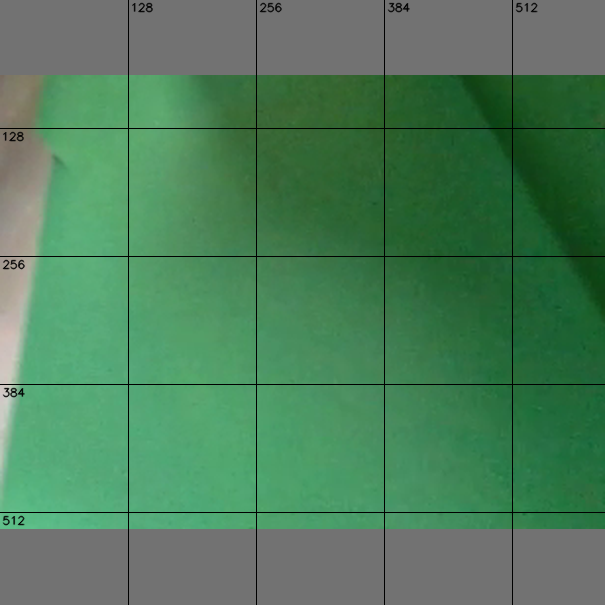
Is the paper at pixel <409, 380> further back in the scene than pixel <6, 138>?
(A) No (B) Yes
(A) No
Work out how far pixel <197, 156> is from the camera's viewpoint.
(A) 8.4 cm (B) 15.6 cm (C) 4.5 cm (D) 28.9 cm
(A) 8.4 cm
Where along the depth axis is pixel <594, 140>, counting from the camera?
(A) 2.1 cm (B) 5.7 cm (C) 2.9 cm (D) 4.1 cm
(B) 5.7 cm
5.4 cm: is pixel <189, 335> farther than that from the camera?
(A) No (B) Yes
(B) Yes
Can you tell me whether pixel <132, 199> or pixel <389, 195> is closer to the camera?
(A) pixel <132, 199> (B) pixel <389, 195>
(B) pixel <389, 195>
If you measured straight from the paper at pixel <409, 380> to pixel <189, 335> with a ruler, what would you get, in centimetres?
2.6 cm.
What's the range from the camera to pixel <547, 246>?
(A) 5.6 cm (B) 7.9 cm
(A) 5.6 cm
